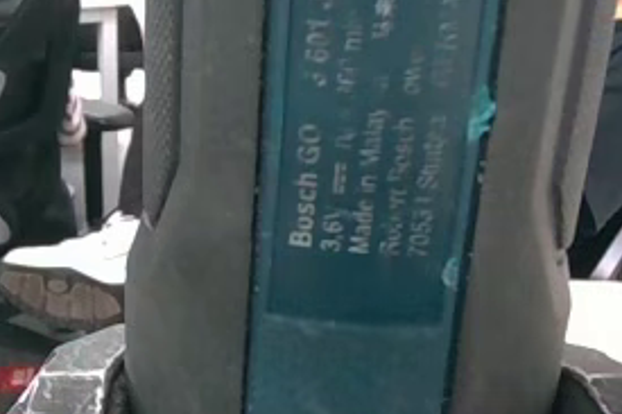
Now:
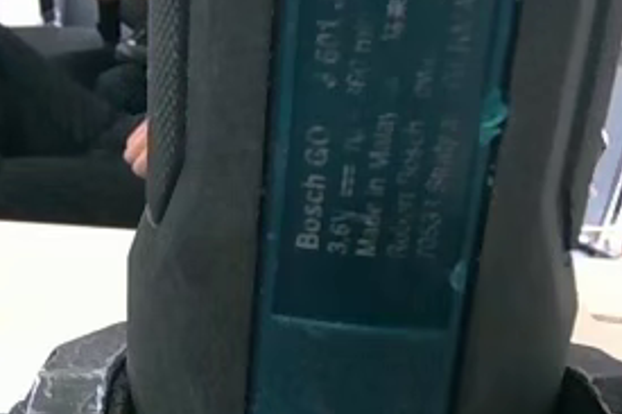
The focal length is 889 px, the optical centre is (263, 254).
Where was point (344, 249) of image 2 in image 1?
moved
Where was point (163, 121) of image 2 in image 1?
on the gripper
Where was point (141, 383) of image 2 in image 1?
on the gripper
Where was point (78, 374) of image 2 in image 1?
on the gripper
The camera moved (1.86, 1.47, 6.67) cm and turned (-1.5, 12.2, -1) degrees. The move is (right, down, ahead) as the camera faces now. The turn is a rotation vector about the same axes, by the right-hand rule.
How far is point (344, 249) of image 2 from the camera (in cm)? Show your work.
Same point in image 1: it moved, so can't triangulate
Depth by eye ~ 6.1 cm
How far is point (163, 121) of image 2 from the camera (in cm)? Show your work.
Same point in image 1: it moves with the camera, so can't triangulate
Depth by eye ~ 6.4 cm
